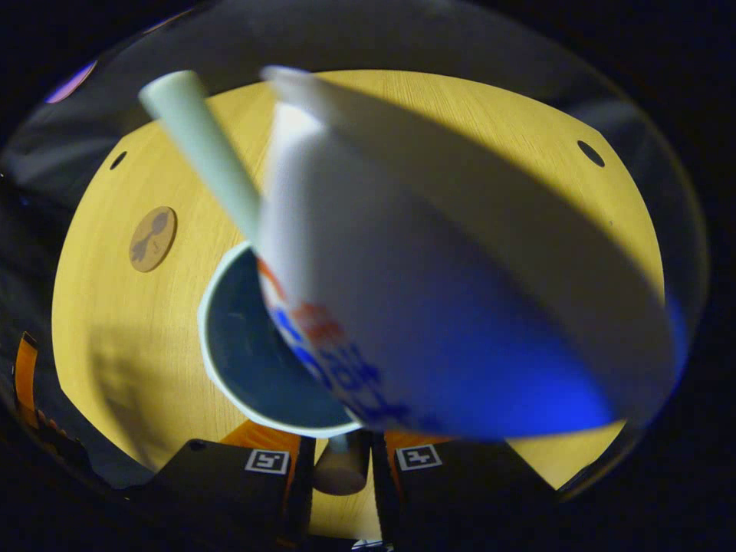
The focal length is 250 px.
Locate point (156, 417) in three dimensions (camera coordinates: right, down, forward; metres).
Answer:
(-0.215, 0.170, 0.139)

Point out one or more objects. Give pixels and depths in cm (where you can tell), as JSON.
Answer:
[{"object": "pale green cup", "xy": [247, 353]}, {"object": "white toothpaste tube", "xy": [430, 307]}, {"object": "pale green toothbrush", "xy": [199, 145]}, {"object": "coaster", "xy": [152, 239], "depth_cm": 17.6}]

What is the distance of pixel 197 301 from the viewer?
6.38 inches

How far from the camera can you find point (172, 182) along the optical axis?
7.48 inches

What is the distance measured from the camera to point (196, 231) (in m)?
0.17

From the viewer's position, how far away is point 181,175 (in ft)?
0.63

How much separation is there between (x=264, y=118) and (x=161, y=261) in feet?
0.69

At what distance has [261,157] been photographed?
0.20 metres

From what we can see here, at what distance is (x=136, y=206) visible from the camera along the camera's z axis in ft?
0.63

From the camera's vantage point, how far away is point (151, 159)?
205 mm

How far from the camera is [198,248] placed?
0.561 ft

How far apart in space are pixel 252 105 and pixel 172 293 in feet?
0.90

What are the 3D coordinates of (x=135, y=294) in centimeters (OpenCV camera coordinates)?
(-23.7, 1.9, 16.6)

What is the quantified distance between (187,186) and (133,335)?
0.19m
